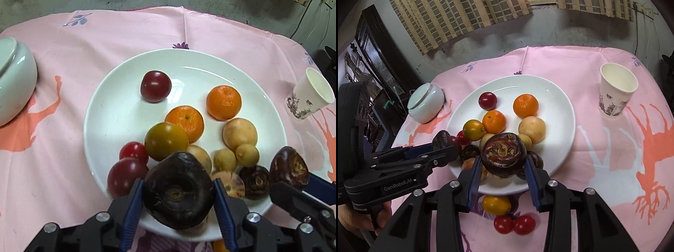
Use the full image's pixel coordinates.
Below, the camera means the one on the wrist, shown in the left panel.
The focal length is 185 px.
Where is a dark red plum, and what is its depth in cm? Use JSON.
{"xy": [155, 86], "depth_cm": 21.3}
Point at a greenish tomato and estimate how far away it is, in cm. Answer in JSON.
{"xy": [166, 141], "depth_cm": 16.6}
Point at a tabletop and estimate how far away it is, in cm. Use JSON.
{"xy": [28, 185], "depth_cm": 15.7}
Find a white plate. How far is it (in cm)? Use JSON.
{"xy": [111, 113], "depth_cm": 21.2}
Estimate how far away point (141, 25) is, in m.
0.308
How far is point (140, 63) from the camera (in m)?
0.238
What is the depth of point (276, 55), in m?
0.350
